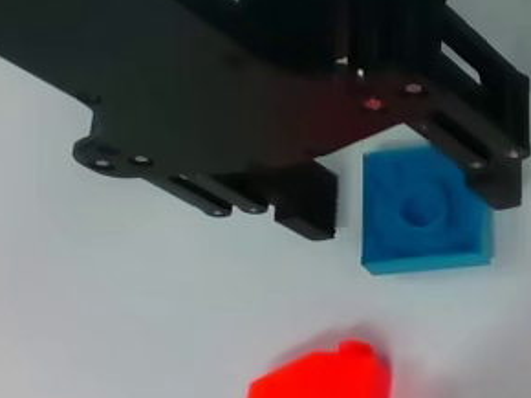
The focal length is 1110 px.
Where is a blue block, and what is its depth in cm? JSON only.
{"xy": [427, 221], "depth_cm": 28.2}
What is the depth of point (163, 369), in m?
0.304
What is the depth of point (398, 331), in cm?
28.5
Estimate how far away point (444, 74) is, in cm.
21.5
